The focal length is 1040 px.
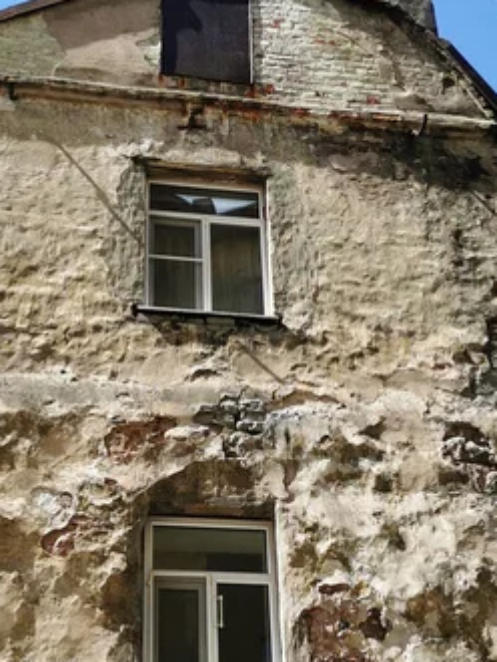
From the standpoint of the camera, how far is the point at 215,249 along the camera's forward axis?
8237 millimetres

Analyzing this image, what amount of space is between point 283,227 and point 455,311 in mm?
1498

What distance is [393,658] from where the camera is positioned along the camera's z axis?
6.47 m

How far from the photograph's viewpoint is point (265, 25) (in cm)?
958

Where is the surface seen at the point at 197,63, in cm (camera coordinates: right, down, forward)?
(-44, -228, 917)

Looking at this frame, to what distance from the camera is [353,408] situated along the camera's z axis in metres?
7.47

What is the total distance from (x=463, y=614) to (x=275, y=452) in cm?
165

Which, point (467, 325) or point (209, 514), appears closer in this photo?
point (209, 514)

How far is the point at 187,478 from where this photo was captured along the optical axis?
272 inches

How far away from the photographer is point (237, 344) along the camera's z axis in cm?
761

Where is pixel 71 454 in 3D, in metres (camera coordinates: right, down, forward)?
(-1.19, 0.83, 6.87)

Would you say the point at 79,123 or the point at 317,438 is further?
the point at 79,123

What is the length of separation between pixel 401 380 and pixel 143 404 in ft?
6.38

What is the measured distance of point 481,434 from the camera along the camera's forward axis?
7.54 m

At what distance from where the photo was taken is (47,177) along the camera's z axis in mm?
8157

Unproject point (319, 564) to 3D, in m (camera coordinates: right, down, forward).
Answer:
(0.47, 1.53, 6.71)

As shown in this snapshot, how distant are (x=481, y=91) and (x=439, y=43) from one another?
65 centimetres

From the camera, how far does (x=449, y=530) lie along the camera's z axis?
7.02m

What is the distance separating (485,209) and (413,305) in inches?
49.6

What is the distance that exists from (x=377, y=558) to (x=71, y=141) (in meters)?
4.10

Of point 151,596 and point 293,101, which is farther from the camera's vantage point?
point 293,101
